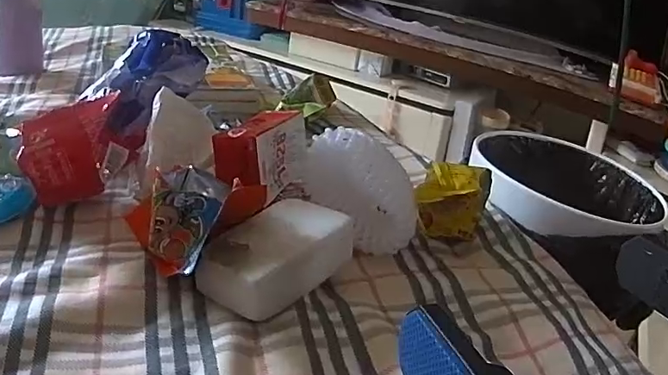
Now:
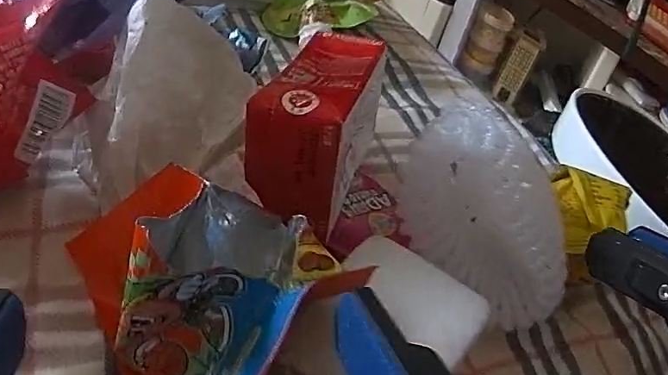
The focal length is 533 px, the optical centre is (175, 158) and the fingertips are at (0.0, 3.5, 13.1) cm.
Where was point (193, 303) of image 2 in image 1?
[183, 212]
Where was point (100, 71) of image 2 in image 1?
[141, 142]
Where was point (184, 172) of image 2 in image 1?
[180, 166]
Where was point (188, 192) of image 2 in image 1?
[180, 169]
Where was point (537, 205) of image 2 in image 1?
[386, 174]
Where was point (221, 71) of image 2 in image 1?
[201, 129]
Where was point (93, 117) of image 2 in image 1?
[138, 163]
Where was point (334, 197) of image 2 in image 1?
[262, 178]
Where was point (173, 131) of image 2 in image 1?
[179, 159]
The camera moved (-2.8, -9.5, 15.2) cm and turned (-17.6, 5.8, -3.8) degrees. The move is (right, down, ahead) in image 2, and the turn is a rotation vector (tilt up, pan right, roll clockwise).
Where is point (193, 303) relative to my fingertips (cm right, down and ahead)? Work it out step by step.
Match in image 1: (183, 212)
Lens distortion: small
Without the rotation = (183, 212) rotated by (17.6, -5.8, 3.8) degrees = (130, 45)
Disparity in y = 45 - 303 = -258 px
Pixels from centre = 45 - 158 = -113 px
Depth = (focal length * move down - pixels from centre * move ahead) / disparity = (533 * (-9.5) - (-113) * 15.2) / (-258) = (-5063.5 - (-1717.6)) / (-258) = -3345.9 / (-258) = 13.0 cm
Right of the camera = (x - centre x) * depth / focal length = (193 - 175) * 13.0 / 533 = 0.4 cm
Down from the camera = (y - centre y) * depth / focal length = (303 - 158) * 13.0 / 533 = 3.5 cm
Offset = (right, down, depth) - fingertips = (0.4, 3.5, 13.0) - (0.0, 3.5, 13.1) = (0.4, 0.0, -0.1) cm
Is that point where the fingertips would close? yes
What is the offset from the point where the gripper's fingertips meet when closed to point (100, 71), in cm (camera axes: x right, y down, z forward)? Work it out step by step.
Match in image 1: (141, 142)
Lens distortion: small
Without the rotation = (141, 142) rotated by (17.6, -5.8, 3.8) degrees = (89, -34)
Disparity in y = -34 - 71 = -105 px
Pixels from centre = -34 - 158 = -192 px
Depth = (focal length * move down - pixels from centre * move ahead) / disparity = (533 * (-9.5) - (-192) * 15.2) / (-105) = (-5063.5 - (-2918.4)) / (-105) = -2145.1 / (-105) = 20.4 cm
Right of the camera = (x - centre x) * depth / focal length = (100 - 175) * 20.4 / 533 = -2.9 cm
Down from the camera = (y - centre y) * depth / focal length = (71 - 158) * 20.4 / 533 = -3.3 cm
Offset = (right, down, depth) - fingertips = (-2.9, -3.3, 20.4) - (0.0, 3.5, 13.1) = (-2.9, -6.8, 7.3) cm
Is that point where the fingertips would close? no
